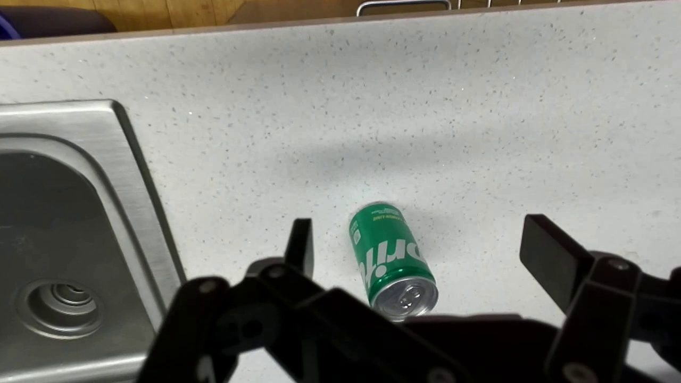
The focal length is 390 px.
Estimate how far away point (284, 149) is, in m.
0.34
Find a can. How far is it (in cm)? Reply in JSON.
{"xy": [398, 278], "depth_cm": 29.6}
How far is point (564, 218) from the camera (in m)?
0.43
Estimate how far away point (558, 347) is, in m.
0.07
